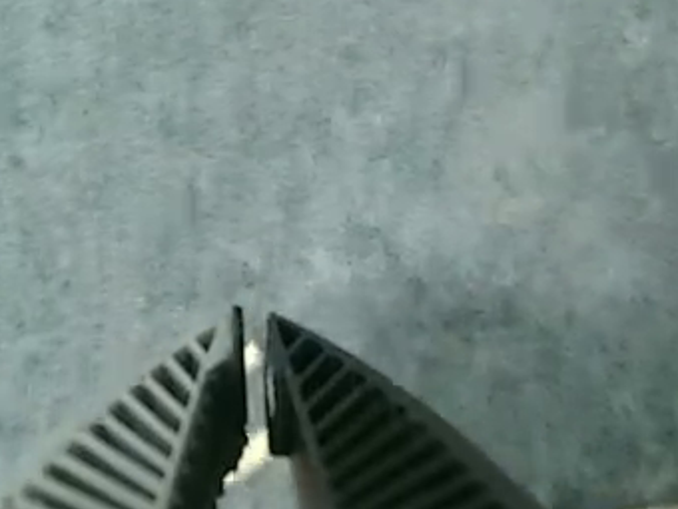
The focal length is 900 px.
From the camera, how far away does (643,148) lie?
0.622 feet

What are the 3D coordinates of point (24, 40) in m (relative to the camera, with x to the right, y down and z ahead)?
(-0.075, -0.051, 0.213)

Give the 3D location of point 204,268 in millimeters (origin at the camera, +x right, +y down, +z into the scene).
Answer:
(-29, 3, 191)

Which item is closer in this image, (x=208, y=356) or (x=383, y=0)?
(x=208, y=356)

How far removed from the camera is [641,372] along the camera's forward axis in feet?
0.58

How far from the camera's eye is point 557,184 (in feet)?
0.62

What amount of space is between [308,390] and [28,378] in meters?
0.09

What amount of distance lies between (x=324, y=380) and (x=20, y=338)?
0.10 meters

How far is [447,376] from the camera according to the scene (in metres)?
0.18

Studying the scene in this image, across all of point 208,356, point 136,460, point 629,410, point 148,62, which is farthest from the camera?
point 148,62

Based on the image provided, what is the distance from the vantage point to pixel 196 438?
4.14 inches

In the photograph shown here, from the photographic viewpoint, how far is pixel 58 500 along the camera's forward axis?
9.2 cm

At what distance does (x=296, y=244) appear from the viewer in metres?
0.19

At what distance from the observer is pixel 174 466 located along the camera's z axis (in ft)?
0.32

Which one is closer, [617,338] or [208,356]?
[208,356]

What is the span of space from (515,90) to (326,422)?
0.366 feet

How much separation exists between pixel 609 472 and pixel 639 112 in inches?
2.95

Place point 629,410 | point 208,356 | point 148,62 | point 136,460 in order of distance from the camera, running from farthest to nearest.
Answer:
1. point 148,62
2. point 629,410
3. point 208,356
4. point 136,460

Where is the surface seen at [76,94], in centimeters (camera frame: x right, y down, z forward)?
(-6.1, -3.7, 20.7)

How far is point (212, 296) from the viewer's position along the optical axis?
7.46 inches

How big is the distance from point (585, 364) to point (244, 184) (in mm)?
80

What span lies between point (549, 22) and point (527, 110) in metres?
0.02
